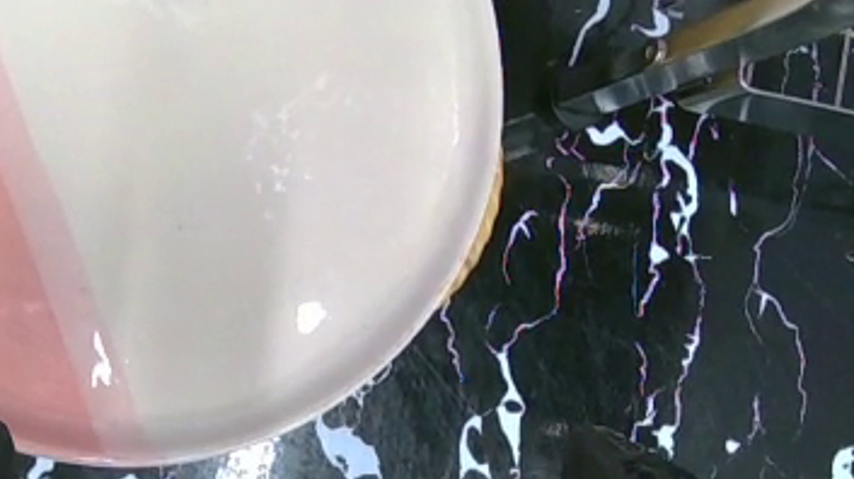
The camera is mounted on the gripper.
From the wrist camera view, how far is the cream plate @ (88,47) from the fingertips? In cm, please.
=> 13.8 centimetres.
